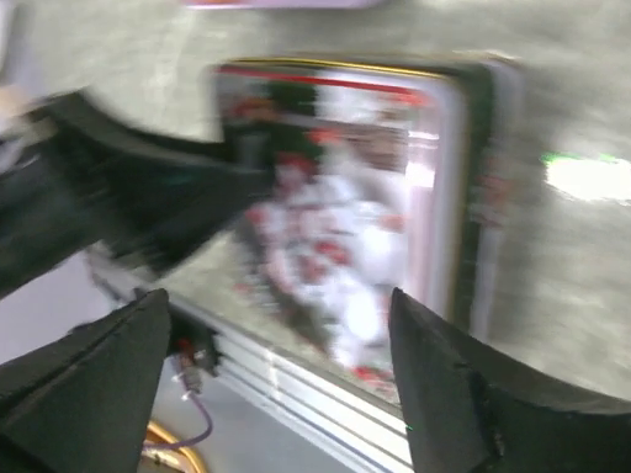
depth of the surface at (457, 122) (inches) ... 7
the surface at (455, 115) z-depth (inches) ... 7
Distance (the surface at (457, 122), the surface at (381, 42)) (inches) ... 4
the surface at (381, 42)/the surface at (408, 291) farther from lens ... surface at (381, 42)
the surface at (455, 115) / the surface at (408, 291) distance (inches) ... 3
